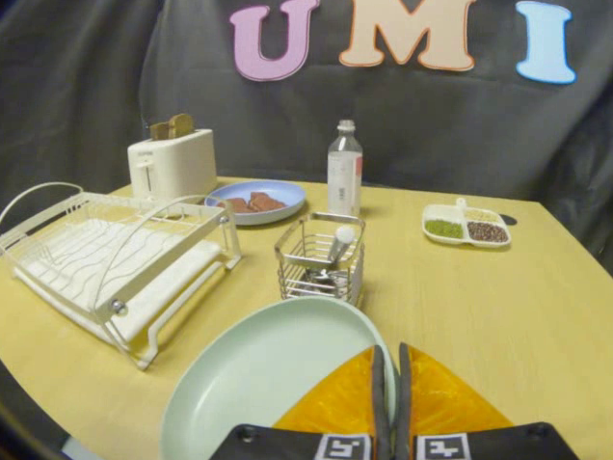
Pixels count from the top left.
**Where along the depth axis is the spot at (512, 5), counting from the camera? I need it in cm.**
49.0 centimetres

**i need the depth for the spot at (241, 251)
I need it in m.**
0.512 metres

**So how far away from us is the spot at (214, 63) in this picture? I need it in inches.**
34.4 inches

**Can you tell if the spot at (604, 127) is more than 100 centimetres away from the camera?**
no

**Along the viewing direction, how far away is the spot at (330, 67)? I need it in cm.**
76.6 centimetres

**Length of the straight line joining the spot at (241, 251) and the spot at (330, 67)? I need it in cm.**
62.0 centimetres

